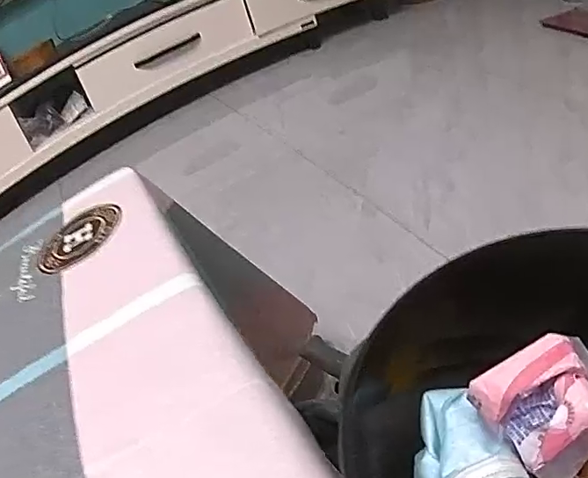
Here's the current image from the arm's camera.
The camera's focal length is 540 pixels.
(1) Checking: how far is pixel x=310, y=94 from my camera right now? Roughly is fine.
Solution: Approx. 1570 mm
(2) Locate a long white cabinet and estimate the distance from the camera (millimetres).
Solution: x=164, y=54, 1688 mm
